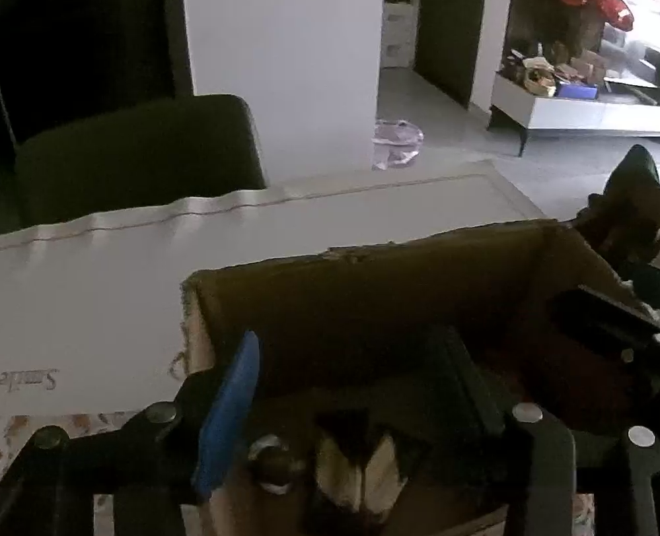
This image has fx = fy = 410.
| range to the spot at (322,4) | 101.2 centimetres |
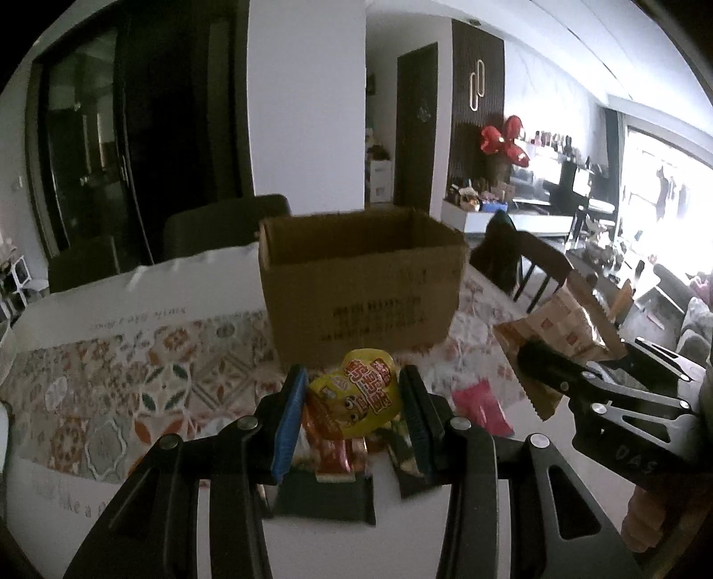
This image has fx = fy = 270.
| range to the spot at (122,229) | 115.9 centimetres |
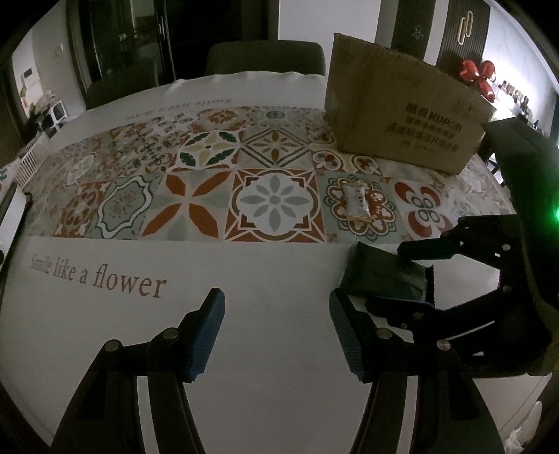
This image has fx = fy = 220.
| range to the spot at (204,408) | 10.8 centimetres |
